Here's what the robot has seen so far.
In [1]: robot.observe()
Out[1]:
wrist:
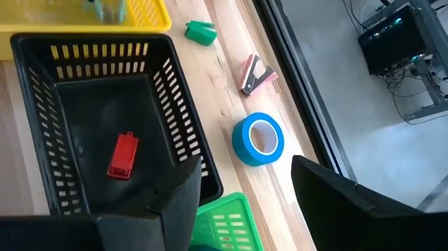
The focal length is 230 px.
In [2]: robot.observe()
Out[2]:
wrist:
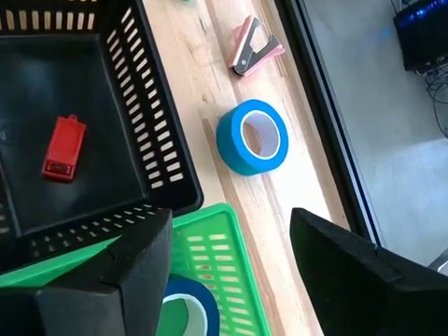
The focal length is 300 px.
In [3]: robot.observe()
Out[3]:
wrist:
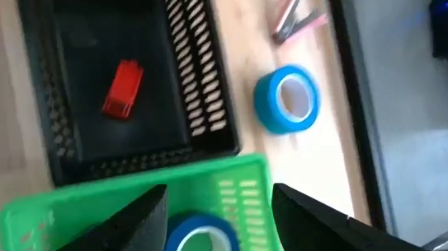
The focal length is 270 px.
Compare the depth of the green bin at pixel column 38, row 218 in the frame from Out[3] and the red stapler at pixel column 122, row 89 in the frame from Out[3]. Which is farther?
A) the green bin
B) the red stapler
B)
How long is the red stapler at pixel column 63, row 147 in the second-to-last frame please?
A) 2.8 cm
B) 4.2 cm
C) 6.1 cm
B)
